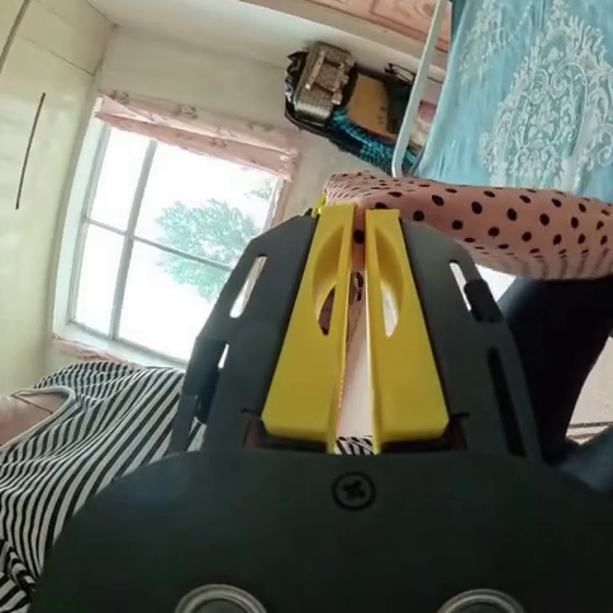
Compared with the surface at (x=158, y=338), is the surface at (x=189, y=189) farther from the camera?
Answer: no
The surface at (x=351, y=112) and the surface at (x=150, y=315): which of them is farther from the lens?
Answer: the surface at (x=150, y=315)
How far apart are the surface at (x=351, y=112) and the surface at (x=150, y=315) in real space, point to point? Give it in m.
Answer: about 3.35m
Estimate depth: the surface at (x=293, y=48). Give it in m.
Answer: about 2.51m
Let me know the depth of the surface at (x=264, y=60). Give it in m.
Answer: about 2.95m
Give the 3D distance separating the surface at (x=264, y=60) and the surface at (x=169, y=232). Give it in m.
Answer: about 2.16m
